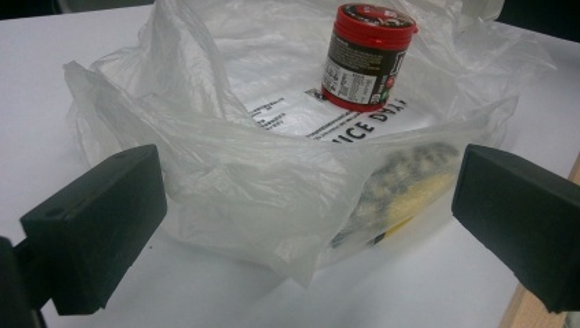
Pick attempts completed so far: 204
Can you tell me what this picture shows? A crumpled, translucent plastic bag lies on a white table with a small red-lidded container on top and a patterned yellow item showing through it, between two dark gripper fingers.
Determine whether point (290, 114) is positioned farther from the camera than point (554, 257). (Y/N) Y
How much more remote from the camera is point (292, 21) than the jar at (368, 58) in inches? 3.9 inches
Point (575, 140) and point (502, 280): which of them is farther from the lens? Point (575, 140)
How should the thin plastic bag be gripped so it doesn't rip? Gently, by a gathered fold
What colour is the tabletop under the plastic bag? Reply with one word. White
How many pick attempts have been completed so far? 204 pick attempts
